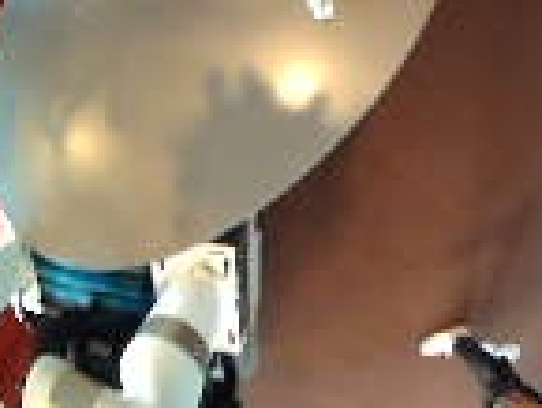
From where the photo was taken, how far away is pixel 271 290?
4.032ft

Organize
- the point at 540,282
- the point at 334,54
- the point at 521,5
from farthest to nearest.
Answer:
1. the point at 540,282
2. the point at 521,5
3. the point at 334,54

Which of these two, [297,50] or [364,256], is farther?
[364,256]

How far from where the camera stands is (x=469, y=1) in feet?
2.801

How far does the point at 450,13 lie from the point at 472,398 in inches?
91.47

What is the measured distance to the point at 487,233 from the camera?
105.9 cm

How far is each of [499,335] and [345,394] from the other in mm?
996

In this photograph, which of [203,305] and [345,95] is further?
[203,305]

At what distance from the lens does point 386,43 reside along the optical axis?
0.285 m

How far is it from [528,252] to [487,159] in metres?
0.648

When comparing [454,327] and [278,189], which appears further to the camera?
[454,327]

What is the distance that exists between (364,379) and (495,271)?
937 millimetres

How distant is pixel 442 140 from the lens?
1.004 meters

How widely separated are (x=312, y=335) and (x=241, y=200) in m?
1.116

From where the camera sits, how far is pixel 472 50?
2.947ft

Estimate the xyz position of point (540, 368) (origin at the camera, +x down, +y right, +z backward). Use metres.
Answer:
(1.326, 1.820, -1.206)

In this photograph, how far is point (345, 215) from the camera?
1.125 metres

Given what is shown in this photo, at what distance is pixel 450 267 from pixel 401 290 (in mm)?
268

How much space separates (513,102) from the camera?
907 mm

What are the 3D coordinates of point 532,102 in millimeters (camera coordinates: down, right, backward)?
(-538, 1161, -884)

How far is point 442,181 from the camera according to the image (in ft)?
3.415

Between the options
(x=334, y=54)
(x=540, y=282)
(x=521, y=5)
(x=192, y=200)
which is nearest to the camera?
(x=334, y=54)

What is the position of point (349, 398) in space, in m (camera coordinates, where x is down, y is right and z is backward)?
(1.070, 0.316, -1.348)
